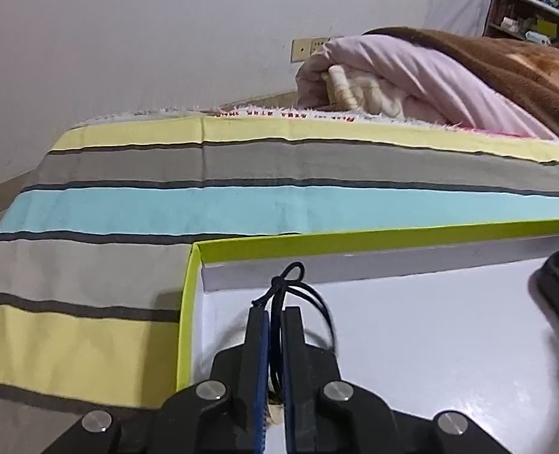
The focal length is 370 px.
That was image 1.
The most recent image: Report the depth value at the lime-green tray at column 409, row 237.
17.9cm
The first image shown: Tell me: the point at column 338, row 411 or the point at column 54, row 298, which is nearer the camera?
the point at column 338, row 411
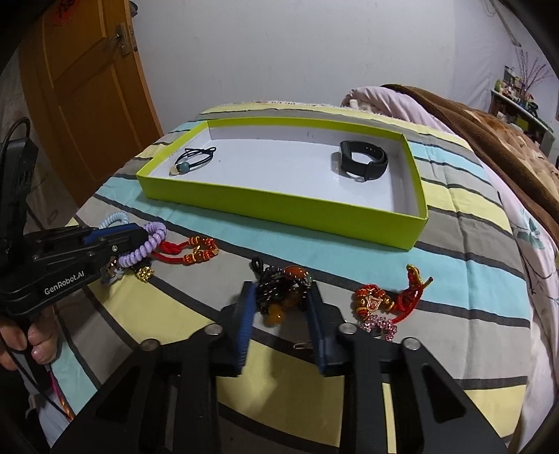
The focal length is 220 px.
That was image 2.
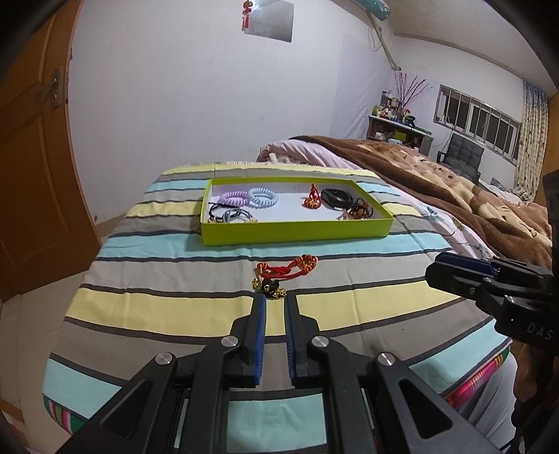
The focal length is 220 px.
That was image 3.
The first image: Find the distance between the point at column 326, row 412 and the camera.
7.4cm
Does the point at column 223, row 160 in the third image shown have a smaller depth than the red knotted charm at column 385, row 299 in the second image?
no
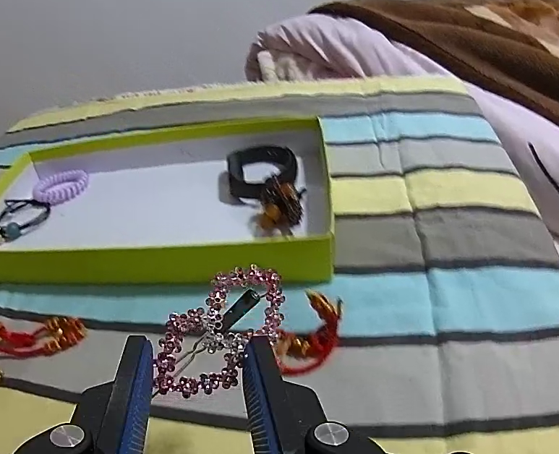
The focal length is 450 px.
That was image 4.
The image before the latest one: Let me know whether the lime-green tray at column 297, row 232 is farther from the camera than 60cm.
no
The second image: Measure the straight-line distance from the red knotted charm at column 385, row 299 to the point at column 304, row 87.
130.6cm
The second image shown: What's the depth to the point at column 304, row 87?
104.5cm
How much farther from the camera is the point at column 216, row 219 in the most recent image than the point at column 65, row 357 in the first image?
16.8cm
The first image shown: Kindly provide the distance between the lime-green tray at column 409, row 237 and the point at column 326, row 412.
12.5cm
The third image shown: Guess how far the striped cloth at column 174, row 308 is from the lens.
18.8cm
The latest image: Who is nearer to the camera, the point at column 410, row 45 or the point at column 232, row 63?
the point at column 410, row 45
